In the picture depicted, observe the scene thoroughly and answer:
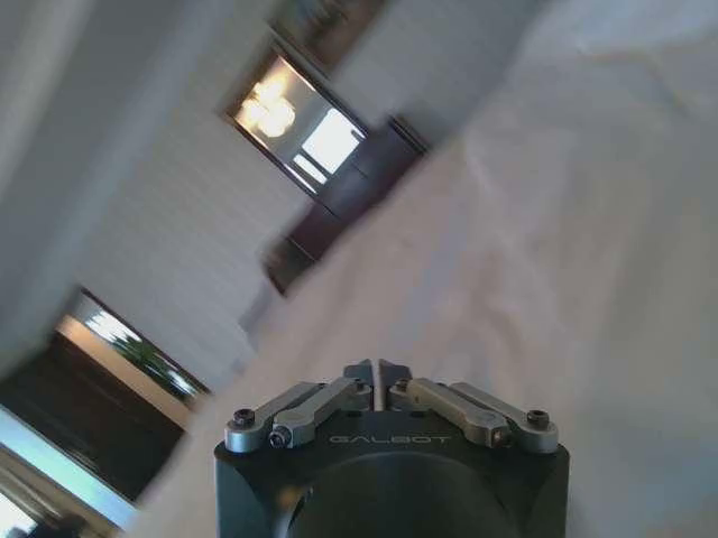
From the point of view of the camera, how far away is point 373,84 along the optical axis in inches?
123.62

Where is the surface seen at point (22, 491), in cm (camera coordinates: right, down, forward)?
(-301.3, 199.7, 399.8)

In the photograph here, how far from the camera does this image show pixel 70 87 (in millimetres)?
2673

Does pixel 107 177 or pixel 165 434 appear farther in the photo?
pixel 165 434

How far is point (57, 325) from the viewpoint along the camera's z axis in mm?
4446

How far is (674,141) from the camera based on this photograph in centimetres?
28.6

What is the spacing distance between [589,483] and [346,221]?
9.660 ft

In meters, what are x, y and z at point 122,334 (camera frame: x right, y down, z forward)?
(-2.304, 0.616, 4.381)

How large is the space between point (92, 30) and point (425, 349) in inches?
118.04

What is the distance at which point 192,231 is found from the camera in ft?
12.467

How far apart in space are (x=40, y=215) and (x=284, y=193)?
1897mm

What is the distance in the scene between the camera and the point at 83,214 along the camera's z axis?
12.503ft

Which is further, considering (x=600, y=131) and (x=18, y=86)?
(x=18, y=86)

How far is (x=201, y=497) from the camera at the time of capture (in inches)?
23.47

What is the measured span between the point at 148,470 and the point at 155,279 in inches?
76.11

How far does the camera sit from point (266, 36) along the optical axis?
3127 millimetres

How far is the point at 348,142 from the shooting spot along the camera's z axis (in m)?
3.304

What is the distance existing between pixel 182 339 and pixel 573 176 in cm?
434.9

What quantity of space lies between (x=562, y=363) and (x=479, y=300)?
0.140 meters

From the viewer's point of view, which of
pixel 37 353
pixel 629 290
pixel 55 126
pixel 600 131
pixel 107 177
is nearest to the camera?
pixel 629 290

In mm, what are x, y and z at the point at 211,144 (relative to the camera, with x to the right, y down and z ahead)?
(-1126, -1029, 3485)

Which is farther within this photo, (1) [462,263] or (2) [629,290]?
(1) [462,263]

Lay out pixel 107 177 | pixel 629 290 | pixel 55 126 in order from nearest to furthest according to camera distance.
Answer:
pixel 629 290
pixel 55 126
pixel 107 177
